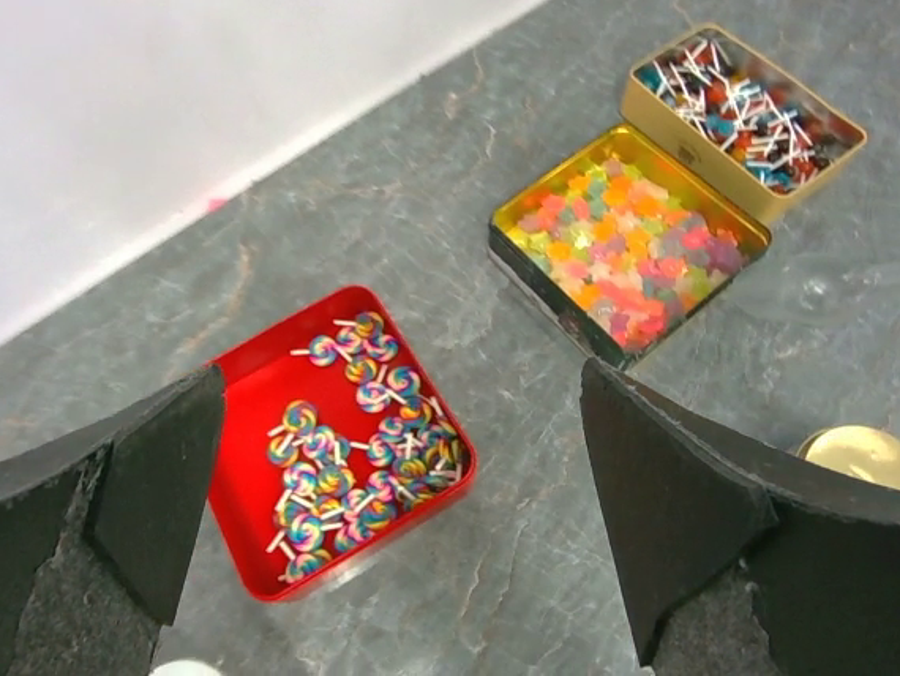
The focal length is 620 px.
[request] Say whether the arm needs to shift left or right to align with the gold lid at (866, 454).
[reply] The gold lid at (866, 454)? right.
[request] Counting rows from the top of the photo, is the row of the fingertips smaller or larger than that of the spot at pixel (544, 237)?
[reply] The row number is larger for the fingertips.
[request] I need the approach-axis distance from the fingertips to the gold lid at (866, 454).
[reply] 9.7 cm along the approach axis.
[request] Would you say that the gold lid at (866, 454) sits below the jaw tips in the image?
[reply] Yes.
